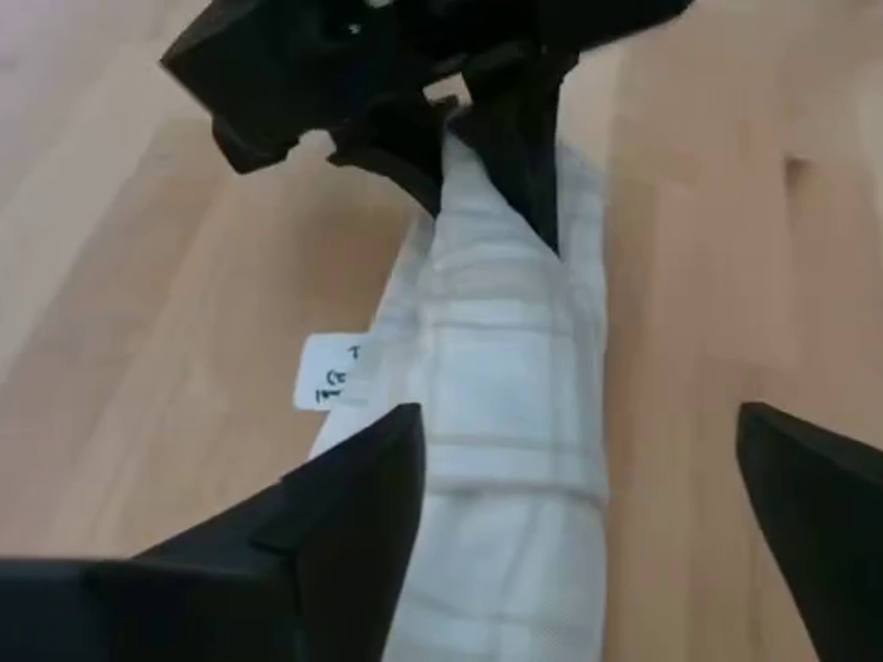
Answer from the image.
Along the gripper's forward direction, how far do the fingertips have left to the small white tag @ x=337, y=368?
approx. 13.2cm
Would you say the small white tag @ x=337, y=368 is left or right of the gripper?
left
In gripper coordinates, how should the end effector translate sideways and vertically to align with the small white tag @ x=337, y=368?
8.9cm to the left / 4.1cm down
